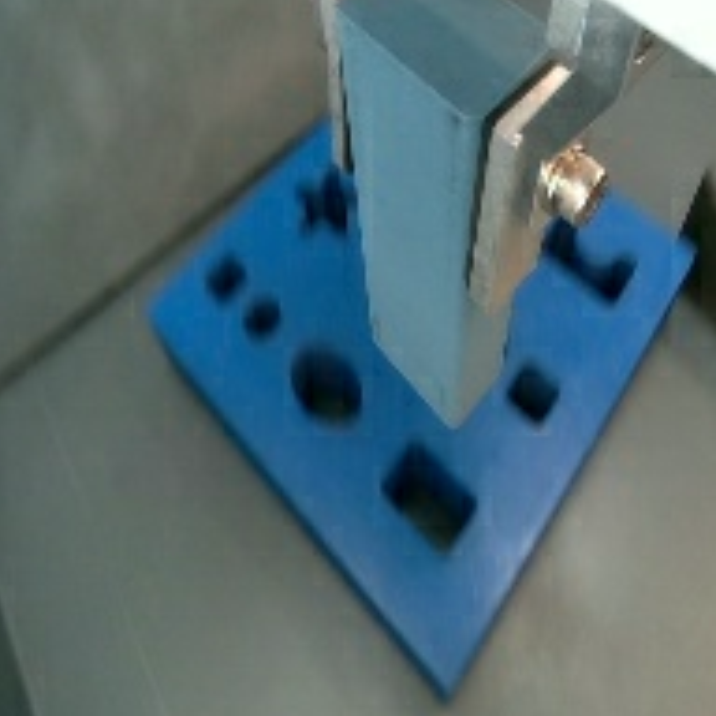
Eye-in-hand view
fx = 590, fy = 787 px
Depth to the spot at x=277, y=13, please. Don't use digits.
Forty-three centimetres.
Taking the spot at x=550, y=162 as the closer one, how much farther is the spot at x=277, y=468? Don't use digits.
Eighteen centimetres.
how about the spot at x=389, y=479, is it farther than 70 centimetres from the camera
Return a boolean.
False
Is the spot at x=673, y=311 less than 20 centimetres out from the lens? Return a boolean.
False
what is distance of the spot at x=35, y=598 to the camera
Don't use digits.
Thirty-four centimetres.
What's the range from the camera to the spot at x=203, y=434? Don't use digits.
Thirty-seven centimetres.
